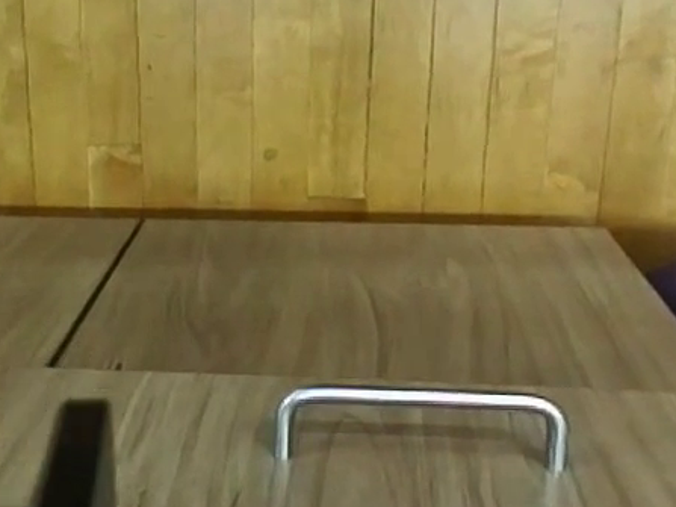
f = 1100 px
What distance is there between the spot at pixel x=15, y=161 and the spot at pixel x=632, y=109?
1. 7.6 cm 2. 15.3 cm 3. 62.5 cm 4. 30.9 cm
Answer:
3
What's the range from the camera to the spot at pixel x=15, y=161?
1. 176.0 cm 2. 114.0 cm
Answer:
2
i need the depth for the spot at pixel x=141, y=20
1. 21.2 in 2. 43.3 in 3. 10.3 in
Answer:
2
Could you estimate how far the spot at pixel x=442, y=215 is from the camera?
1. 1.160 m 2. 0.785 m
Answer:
1
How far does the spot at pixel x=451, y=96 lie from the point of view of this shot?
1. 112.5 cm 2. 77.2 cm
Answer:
1
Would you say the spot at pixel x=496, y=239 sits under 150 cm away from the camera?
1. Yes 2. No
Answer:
1
